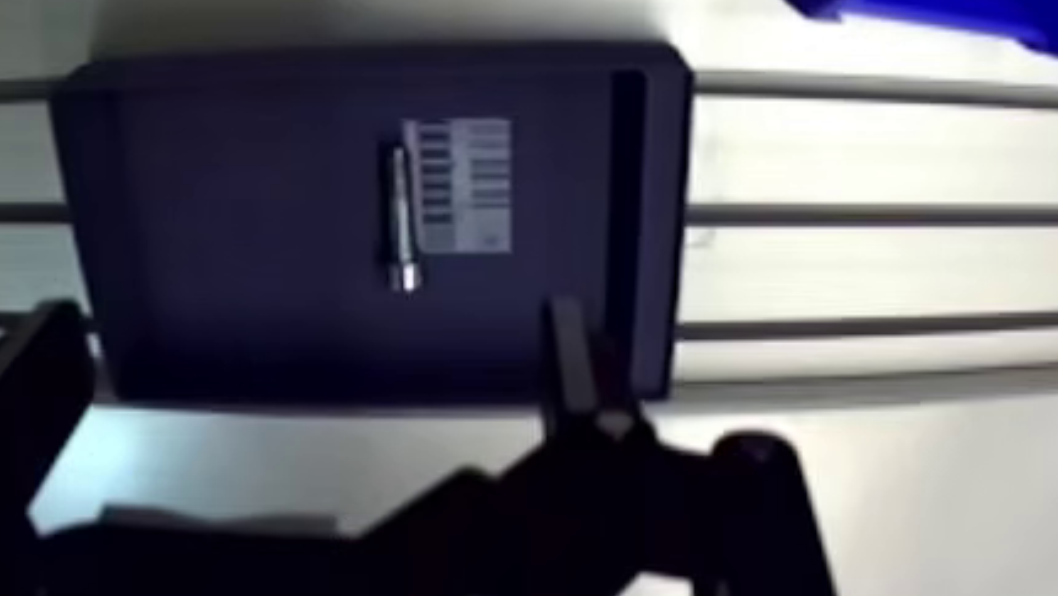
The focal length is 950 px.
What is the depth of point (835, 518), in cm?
38.7
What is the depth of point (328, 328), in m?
0.35
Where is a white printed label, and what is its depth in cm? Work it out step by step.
Position in the image: (456, 146)
Edge pixels: (414, 185), (510, 185)
Span in the image = 510 - 414 = 96 px
Actual span ≈ 3.3 cm
Depth = focal length · actual span / span in the image = 950 · 3.3 / 96 = 32.7 cm
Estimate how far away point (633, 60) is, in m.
0.29
